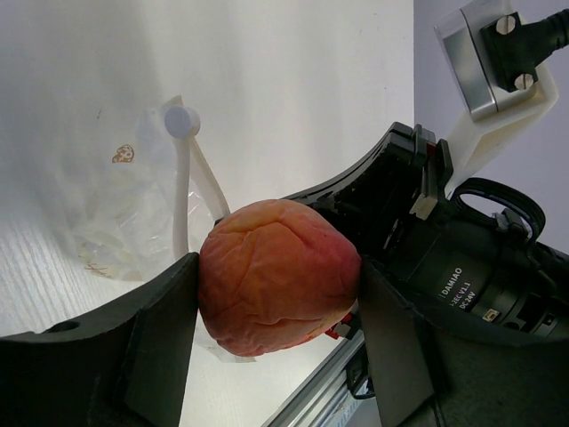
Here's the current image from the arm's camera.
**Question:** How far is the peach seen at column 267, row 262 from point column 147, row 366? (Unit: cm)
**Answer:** About 5.0 cm, straight-line.

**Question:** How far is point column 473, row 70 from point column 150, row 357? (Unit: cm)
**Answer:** About 13.8 cm, straight-line.

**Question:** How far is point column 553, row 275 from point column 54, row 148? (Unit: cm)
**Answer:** About 29.2 cm, straight-line.

